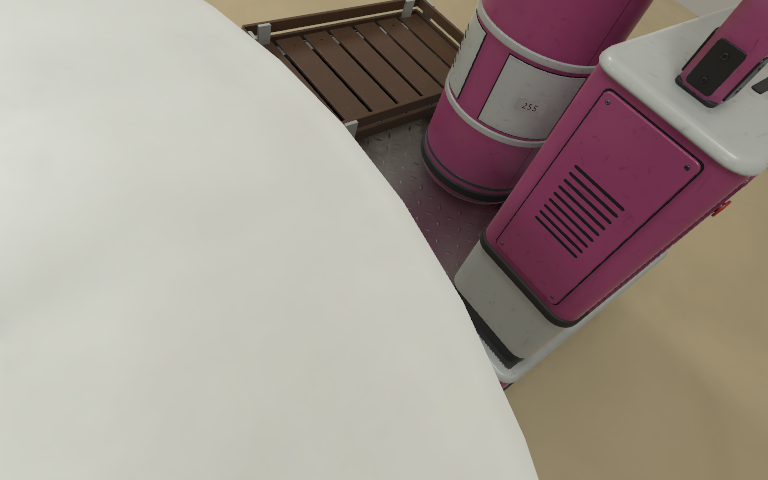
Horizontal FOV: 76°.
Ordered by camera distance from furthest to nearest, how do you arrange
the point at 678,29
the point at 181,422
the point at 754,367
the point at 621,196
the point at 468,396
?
the point at 754,367, the point at 678,29, the point at 621,196, the point at 468,396, the point at 181,422

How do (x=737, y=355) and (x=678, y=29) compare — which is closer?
(x=678, y=29)

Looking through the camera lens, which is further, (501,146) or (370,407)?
(501,146)

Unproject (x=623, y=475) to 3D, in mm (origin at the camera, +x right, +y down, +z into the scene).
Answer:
(470, 462, 960)

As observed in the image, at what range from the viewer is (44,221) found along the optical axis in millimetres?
205

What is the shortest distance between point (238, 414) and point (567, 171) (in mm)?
458

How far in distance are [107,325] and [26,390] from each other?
3.2 centimetres

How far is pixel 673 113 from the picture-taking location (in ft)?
1.411

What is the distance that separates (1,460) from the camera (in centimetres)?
15.4

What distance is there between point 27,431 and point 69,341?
32 millimetres

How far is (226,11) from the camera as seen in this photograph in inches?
60.69

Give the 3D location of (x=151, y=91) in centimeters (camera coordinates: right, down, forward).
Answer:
(-12.6, -8.0, 26.4)

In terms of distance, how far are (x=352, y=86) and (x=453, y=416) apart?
0.937 metres

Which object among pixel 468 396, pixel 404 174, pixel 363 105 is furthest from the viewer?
pixel 363 105

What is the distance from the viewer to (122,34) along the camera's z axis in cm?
28.5

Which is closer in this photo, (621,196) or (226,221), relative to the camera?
(226,221)

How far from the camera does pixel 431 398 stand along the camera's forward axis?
20.1 cm

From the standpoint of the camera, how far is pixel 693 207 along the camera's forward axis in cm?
45.3

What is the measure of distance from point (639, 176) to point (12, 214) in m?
0.487

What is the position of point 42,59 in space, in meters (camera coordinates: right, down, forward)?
(-0.181, -0.095, 0.259)

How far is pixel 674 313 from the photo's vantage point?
4.091 ft

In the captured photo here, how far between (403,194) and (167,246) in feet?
2.357

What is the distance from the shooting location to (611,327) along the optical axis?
1170 mm
